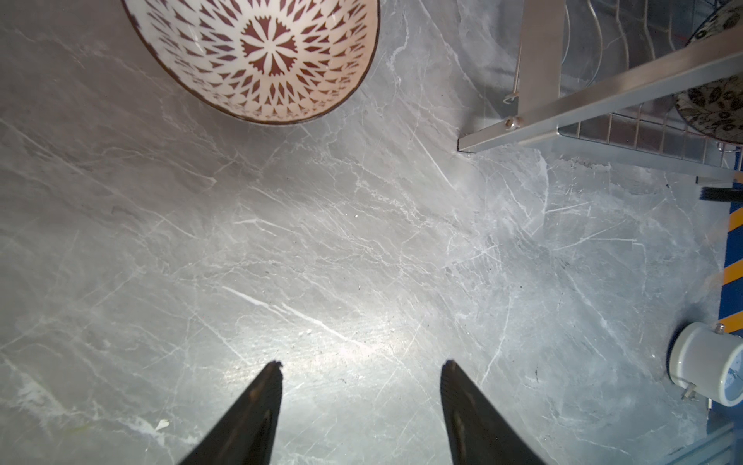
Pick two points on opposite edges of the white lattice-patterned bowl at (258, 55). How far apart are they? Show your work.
Real size ≈ 9.6 cm
Opposite edges: (159, 62), (371, 62)
Size in the image = 371 - 159 = 212 px
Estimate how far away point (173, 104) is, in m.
0.160
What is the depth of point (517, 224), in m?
0.252
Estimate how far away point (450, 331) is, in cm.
23.6
